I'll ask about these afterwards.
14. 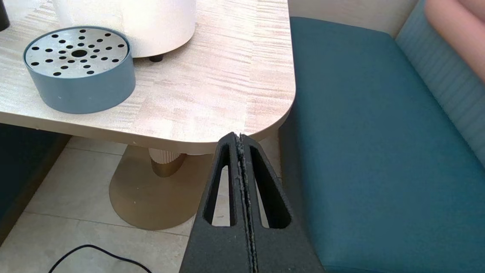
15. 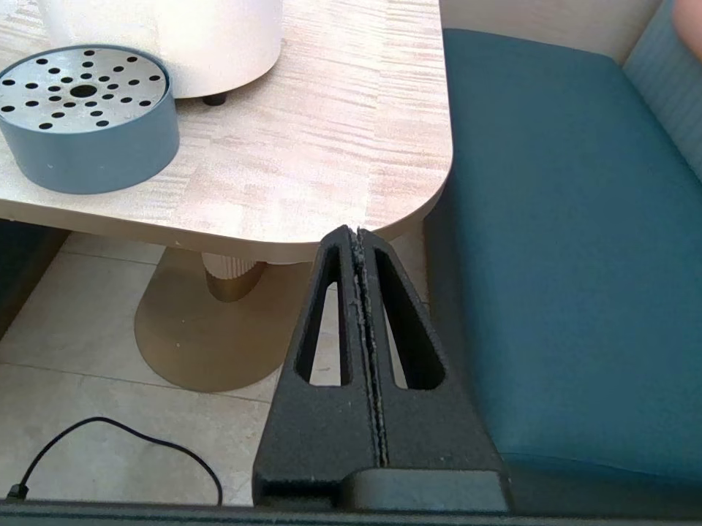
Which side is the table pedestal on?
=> left
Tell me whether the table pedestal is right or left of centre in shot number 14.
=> left
